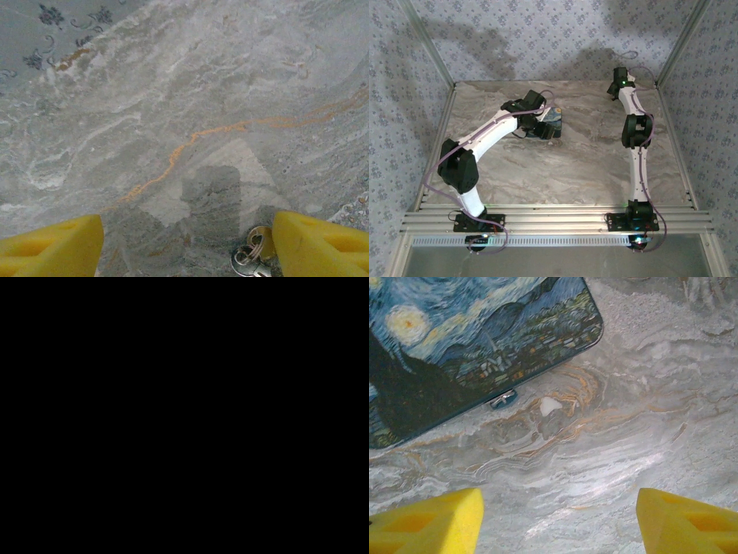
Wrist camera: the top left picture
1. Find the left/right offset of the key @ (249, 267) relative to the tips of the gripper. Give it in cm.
right 2.8
